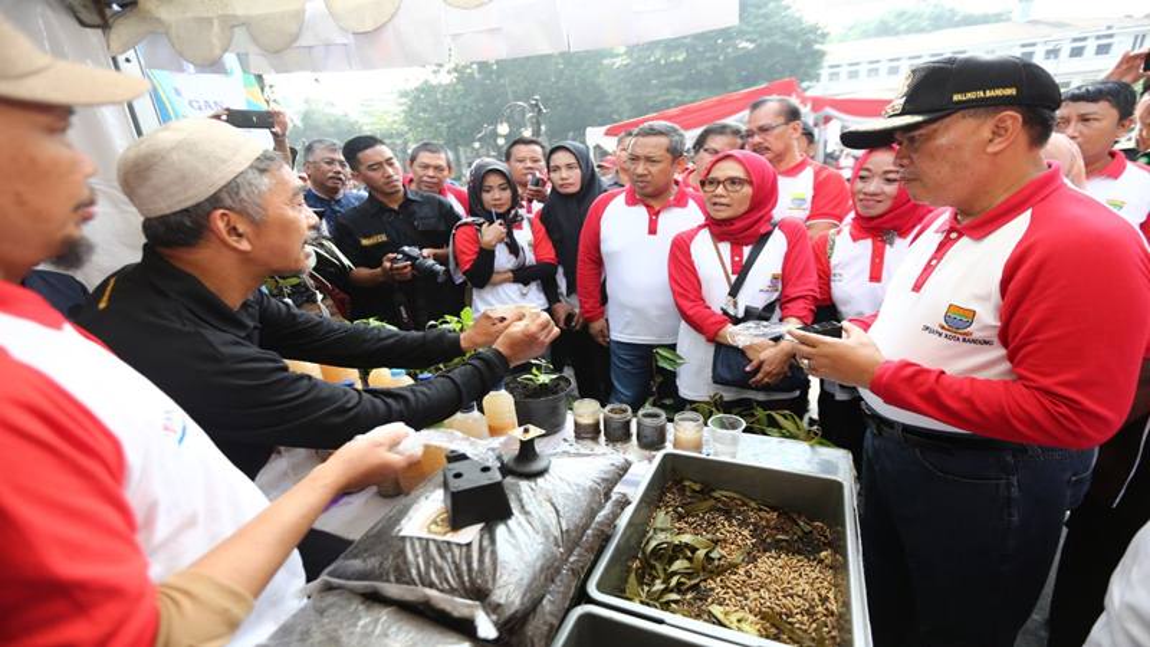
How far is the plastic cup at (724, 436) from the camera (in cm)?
186.4
